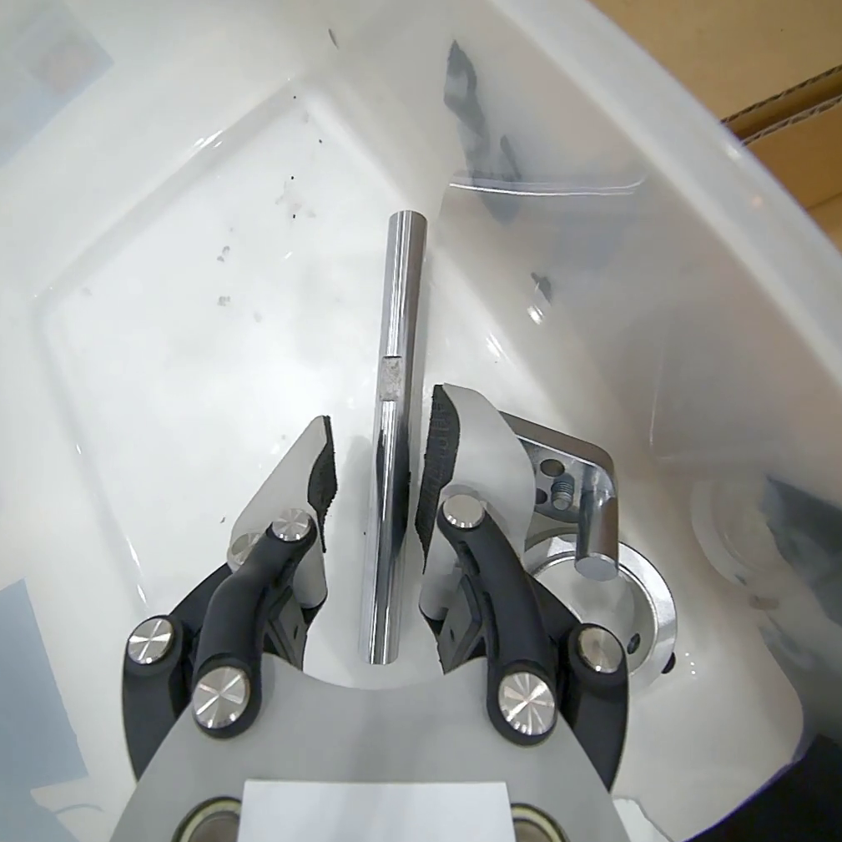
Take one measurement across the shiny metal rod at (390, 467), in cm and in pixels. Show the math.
Real span ≈ 15.2 cm
Edge pixels: (377, 664), (408, 210)
Apparent span = sqrt((408 - 377)^2 + (664 - 210)^2) = 455 px
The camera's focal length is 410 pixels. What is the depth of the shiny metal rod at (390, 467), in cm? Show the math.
Distance = focal length * real span / apparent span = 410 * 15.2 / 455 = 13.7 cm
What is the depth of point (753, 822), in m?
0.10
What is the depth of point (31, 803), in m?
0.18
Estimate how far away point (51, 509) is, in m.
0.18
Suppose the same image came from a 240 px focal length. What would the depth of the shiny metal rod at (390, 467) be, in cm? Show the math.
Distance = focal length * real span / apparent span = 240 * 15.2 / 455 = 8.0 cm
